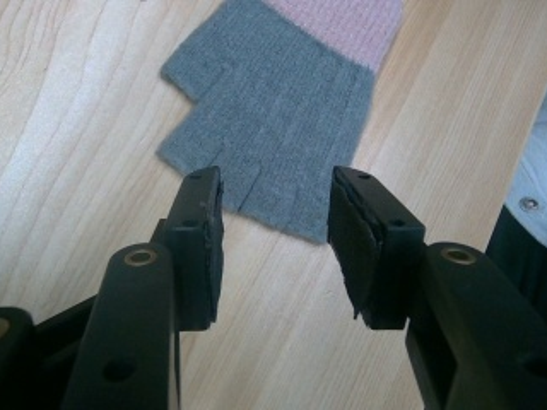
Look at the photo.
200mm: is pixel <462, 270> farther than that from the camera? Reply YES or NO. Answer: NO
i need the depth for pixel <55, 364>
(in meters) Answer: 0.06m
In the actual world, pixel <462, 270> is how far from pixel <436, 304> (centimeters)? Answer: 1cm
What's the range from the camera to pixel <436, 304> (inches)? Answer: 3in
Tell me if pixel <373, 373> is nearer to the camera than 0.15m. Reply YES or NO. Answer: NO
